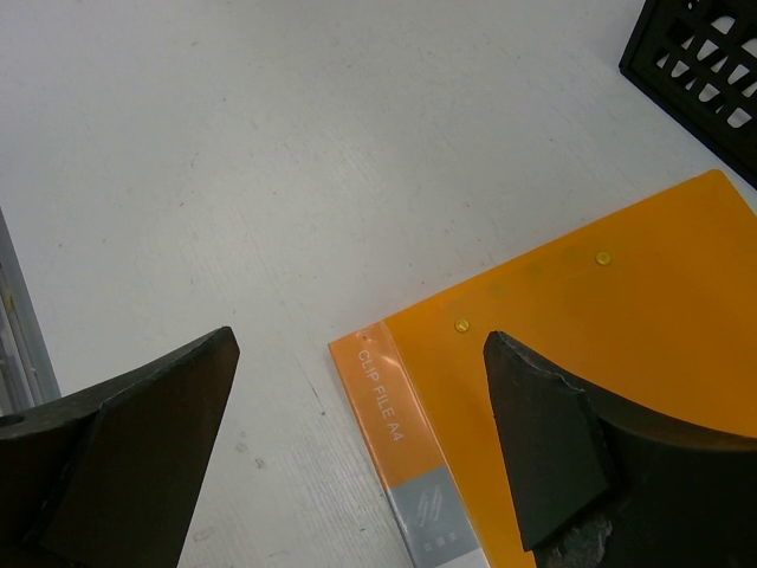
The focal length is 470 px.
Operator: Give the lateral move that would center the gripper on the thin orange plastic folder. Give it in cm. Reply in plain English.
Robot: From here, 14.7 centimeters right.
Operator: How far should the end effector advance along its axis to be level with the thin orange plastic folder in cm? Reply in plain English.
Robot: 7.2 centimeters more.
